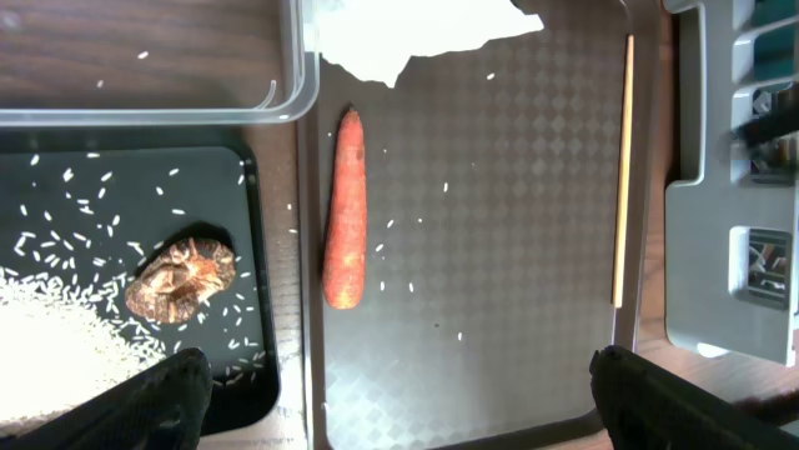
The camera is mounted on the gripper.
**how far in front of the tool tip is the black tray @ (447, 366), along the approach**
179 mm in the pointing direction.

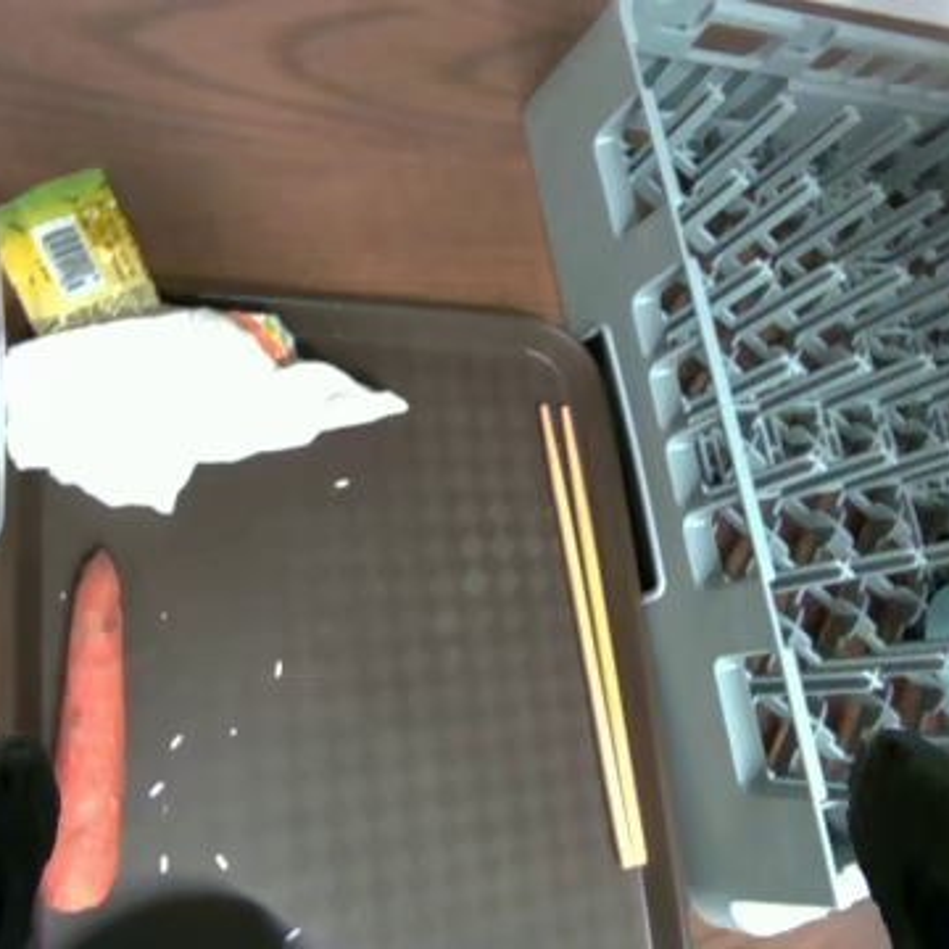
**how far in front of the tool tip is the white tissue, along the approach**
263 mm in the pointing direction.

